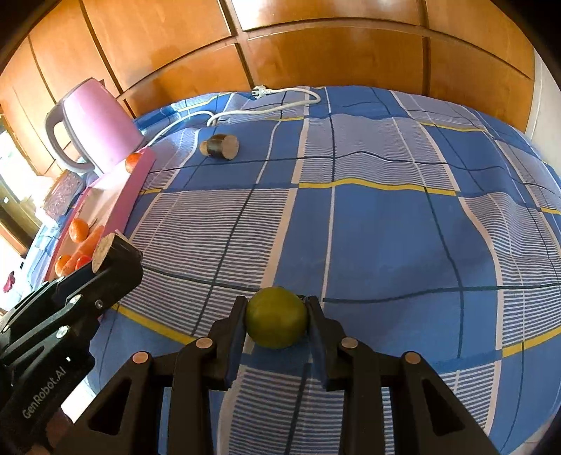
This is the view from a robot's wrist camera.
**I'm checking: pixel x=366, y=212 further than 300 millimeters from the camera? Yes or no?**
no

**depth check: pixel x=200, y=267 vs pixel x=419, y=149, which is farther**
Pixel x=419, y=149 is the farther one.

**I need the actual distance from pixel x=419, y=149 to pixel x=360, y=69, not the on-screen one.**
Roughly 269 millimeters in a straight line.

